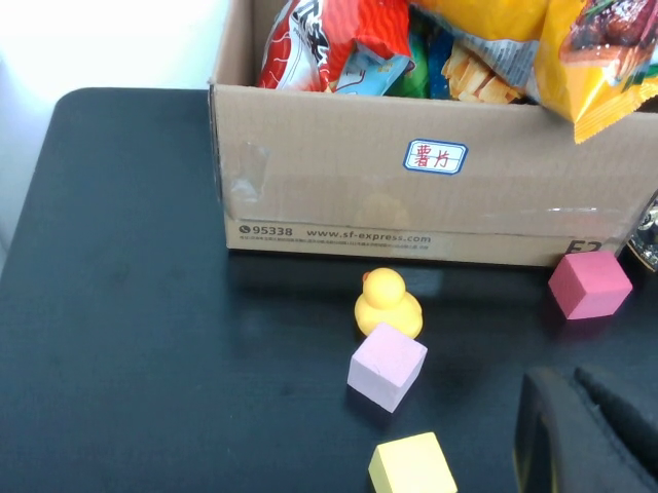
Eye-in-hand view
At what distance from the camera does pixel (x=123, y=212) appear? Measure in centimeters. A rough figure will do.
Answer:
52 cm
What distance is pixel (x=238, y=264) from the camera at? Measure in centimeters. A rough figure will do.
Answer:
49 cm
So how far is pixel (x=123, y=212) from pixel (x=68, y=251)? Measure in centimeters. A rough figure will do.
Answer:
6 cm
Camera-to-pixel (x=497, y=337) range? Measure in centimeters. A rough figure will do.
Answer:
46 cm
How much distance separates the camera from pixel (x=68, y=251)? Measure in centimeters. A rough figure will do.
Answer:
49 cm
